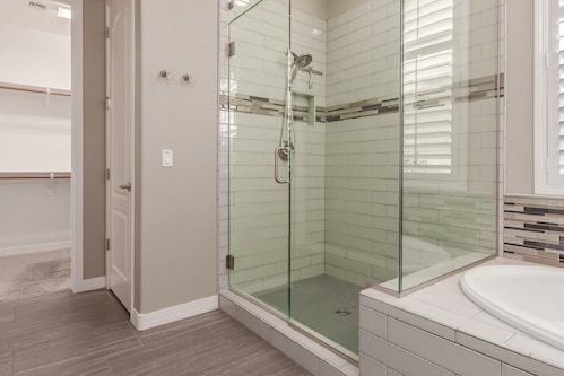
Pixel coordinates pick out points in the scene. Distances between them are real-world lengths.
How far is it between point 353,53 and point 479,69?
77 centimetres

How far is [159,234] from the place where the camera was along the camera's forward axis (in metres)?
2.29

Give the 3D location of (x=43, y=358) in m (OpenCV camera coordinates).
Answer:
(-1.30, 0.93, 1.93)

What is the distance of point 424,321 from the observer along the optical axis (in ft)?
4.16

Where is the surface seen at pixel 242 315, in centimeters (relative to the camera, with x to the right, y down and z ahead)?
(-26, 84, 231)

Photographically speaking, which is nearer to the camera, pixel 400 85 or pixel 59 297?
pixel 400 85

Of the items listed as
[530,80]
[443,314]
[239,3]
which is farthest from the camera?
[239,3]

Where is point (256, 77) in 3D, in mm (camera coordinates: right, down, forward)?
(-188, -809, 2472)

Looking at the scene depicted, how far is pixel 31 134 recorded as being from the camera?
13.9 ft

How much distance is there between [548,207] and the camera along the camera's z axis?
191 cm

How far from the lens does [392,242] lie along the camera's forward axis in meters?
1.84

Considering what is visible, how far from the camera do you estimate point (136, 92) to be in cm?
225

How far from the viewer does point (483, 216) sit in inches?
82.8

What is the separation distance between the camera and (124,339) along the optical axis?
7.02 ft

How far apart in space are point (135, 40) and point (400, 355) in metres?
2.34

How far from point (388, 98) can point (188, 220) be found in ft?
5.02

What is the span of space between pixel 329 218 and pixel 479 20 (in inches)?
60.7

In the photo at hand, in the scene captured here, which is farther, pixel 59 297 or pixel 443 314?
pixel 59 297

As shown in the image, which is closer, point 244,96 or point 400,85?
point 400,85

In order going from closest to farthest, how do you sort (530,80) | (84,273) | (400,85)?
(400,85), (530,80), (84,273)

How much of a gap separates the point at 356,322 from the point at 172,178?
1.45 metres

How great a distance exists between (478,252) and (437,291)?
73 cm

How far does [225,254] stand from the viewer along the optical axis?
2.59 metres
